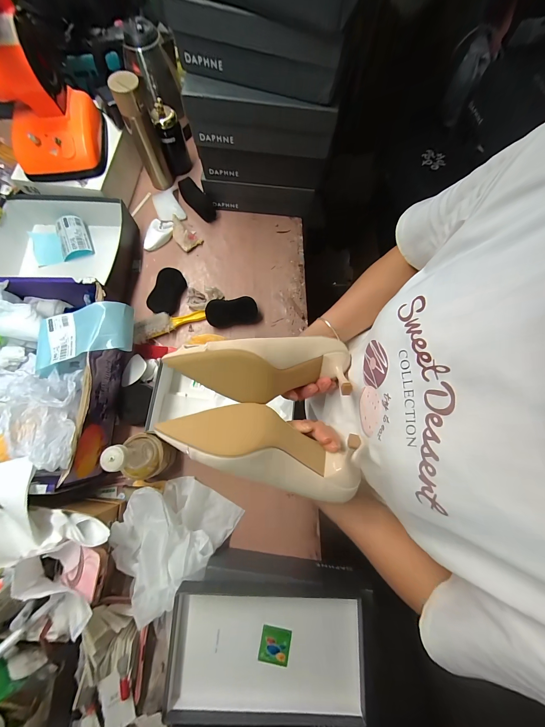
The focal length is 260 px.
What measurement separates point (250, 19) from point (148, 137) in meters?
0.362

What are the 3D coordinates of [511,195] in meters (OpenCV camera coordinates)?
(0.183, -0.128, 0.202)

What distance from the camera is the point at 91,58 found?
67.9cm

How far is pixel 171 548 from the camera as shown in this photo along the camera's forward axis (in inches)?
19.47

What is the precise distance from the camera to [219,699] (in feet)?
1.362

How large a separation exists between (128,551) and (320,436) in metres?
0.459

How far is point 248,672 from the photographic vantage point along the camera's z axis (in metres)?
0.426

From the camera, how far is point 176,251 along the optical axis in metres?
0.720

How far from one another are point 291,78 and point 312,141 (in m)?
0.111

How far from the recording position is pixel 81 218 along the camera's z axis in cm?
70.2

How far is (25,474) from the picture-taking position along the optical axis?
1.443 ft

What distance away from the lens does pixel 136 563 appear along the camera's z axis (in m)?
0.485

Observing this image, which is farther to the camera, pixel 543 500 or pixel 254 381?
pixel 254 381

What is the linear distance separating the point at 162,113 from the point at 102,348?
610 millimetres

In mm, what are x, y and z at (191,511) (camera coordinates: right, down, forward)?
(-170, 309, 554)

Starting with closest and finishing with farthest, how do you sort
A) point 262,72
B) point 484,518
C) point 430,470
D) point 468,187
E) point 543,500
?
point 543,500 < point 484,518 < point 430,470 < point 468,187 < point 262,72

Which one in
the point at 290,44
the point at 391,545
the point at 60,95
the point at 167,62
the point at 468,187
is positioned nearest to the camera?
the point at 468,187

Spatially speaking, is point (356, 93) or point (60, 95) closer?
point (60, 95)

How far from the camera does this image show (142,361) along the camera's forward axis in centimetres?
61.1

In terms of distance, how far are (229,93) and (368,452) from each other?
661 mm

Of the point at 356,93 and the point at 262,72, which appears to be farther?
the point at 356,93

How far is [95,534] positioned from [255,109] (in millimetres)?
814

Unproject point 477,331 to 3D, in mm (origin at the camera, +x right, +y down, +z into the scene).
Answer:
(159, -25, 206)
